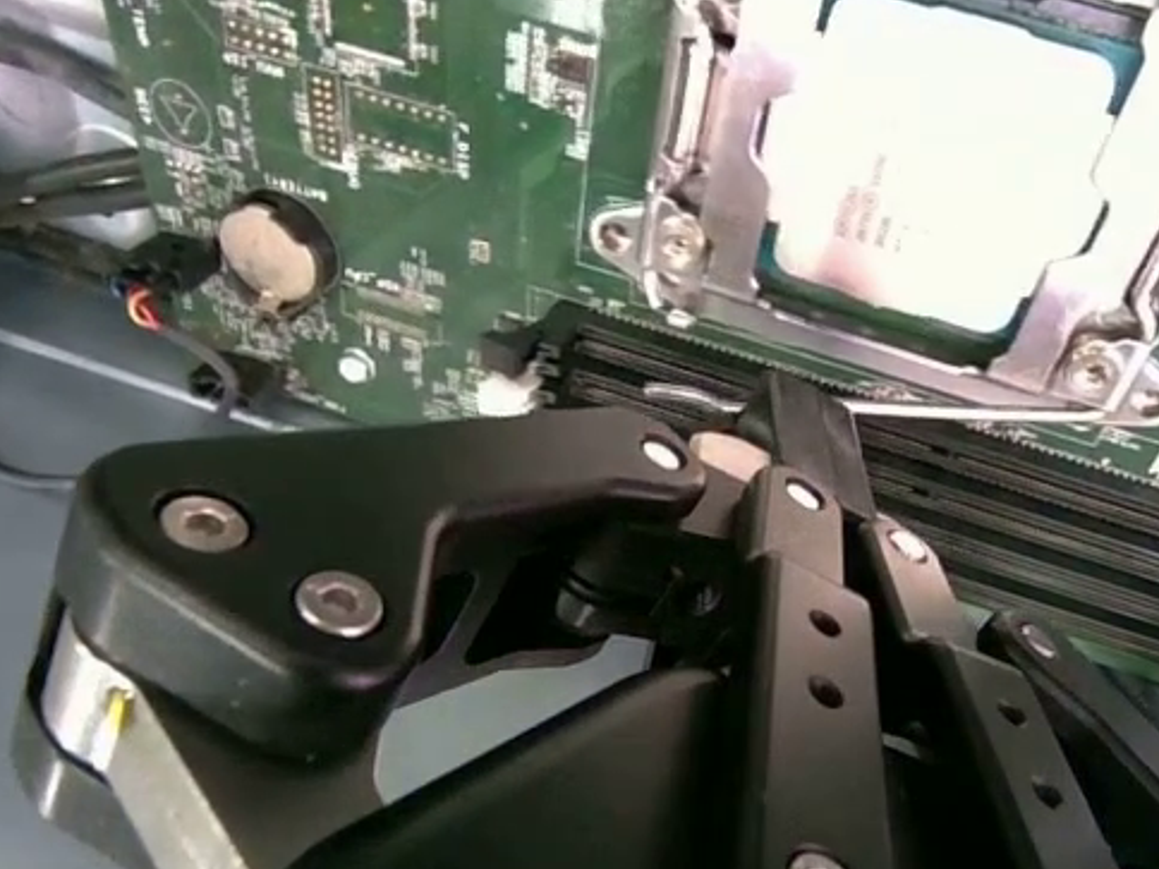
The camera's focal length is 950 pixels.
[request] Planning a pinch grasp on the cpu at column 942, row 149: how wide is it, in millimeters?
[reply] It's about 48 millimeters across.
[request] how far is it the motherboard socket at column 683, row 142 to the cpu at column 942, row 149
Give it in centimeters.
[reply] ~3.9 centimeters
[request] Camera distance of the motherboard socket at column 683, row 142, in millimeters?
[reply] I'd say 145 millimeters.
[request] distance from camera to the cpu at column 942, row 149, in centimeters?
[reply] Maybe 13.4 centimeters.
